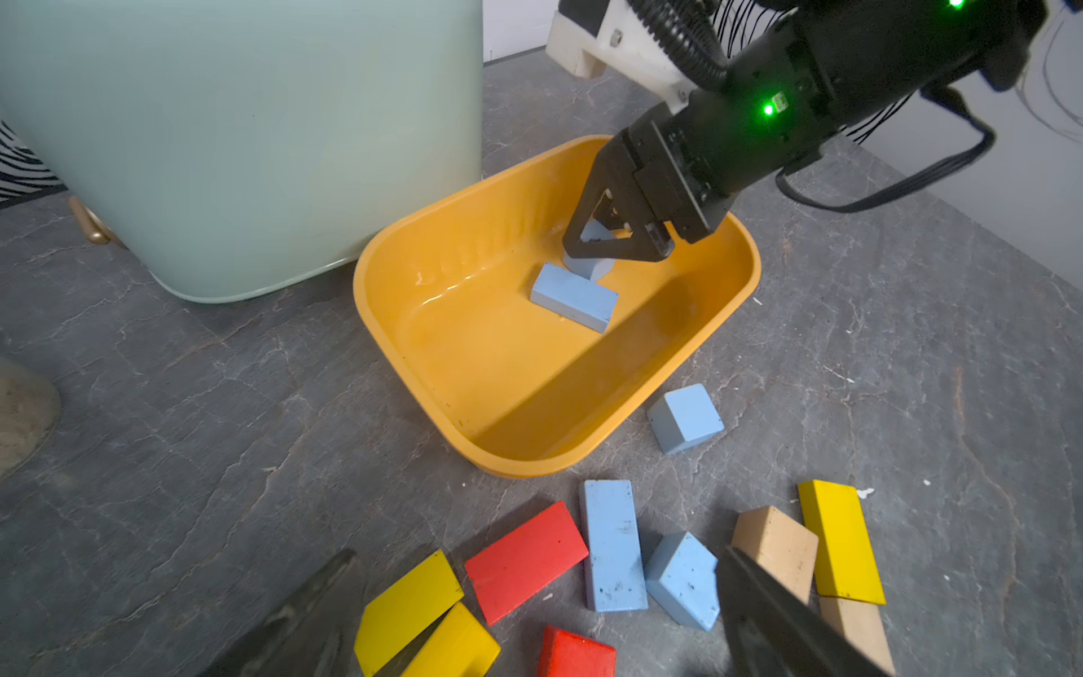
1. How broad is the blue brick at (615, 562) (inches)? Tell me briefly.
About 1.1 inches across.
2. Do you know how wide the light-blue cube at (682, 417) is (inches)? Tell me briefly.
1.6 inches wide.
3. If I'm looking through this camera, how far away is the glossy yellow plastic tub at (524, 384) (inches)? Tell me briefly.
Close to 10.0 inches.
